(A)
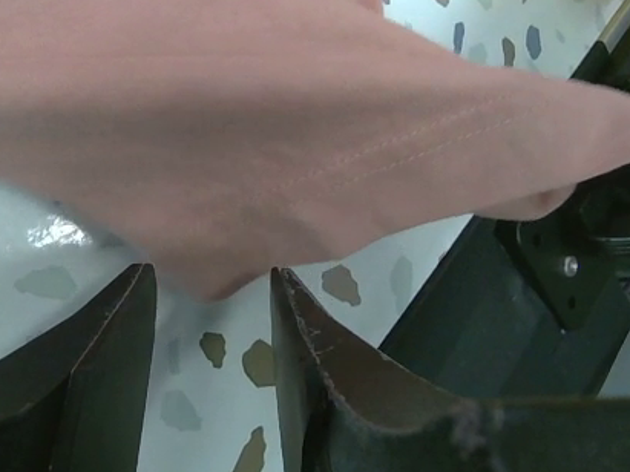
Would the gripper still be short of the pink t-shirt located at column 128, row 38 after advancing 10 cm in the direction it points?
No
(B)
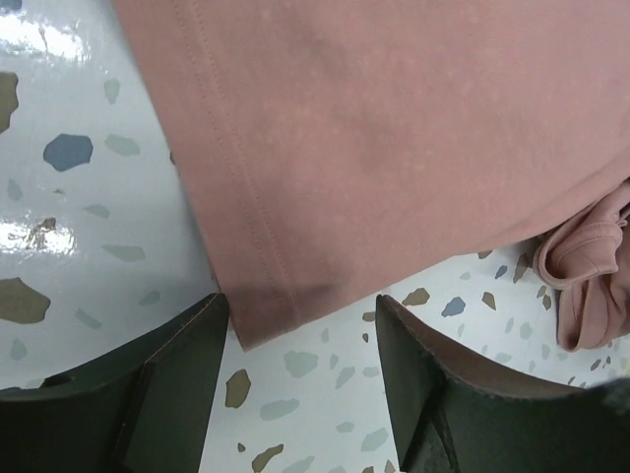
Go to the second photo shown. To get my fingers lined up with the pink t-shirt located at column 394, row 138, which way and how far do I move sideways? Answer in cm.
4.0 cm to the right
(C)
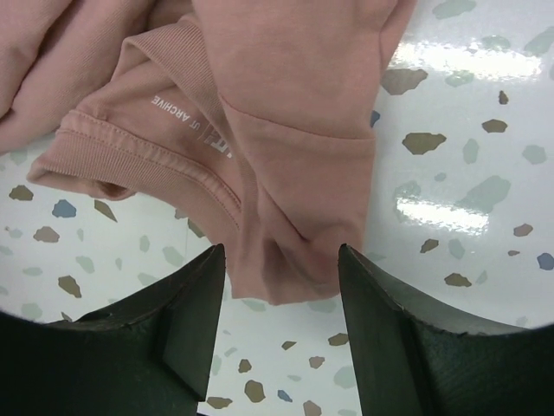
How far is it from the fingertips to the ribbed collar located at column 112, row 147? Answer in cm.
8.9 cm
